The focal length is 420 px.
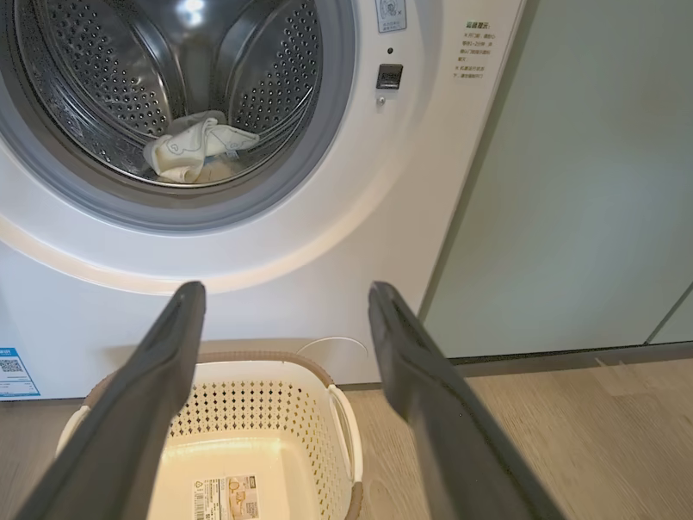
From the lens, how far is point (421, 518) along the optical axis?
1.843 feet

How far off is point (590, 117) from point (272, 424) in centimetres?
53.5

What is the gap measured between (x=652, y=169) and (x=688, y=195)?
8.4cm

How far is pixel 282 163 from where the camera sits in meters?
0.428

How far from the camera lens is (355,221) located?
46.7 cm

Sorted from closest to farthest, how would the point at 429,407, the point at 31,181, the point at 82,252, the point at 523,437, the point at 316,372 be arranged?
1. the point at 429,407
2. the point at 31,181
3. the point at 82,252
4. the point at 316,372
5. the point at 523,437

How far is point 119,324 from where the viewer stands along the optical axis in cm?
49.8

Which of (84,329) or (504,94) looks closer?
(504,94)

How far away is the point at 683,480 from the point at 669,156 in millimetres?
478

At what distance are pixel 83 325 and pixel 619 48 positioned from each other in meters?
0.644

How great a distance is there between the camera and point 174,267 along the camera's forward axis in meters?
0.476

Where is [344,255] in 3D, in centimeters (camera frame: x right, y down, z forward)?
(-0.2, -0.6, 49.3)

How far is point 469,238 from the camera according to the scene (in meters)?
0.515

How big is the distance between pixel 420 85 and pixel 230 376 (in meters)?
0.414

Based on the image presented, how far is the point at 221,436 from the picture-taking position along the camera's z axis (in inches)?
23.15

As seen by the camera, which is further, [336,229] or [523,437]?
[523,437]

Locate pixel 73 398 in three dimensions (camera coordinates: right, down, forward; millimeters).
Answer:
(-420, 216, 613)

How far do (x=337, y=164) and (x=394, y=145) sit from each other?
5.9 cm

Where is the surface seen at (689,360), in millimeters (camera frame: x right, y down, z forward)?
(648, 189, 877)

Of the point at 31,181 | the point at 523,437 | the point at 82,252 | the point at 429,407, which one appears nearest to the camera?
the point at 429,407

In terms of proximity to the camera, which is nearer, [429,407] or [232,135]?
[429,407]

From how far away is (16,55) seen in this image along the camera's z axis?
0.318 m

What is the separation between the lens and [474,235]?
0.513 meters
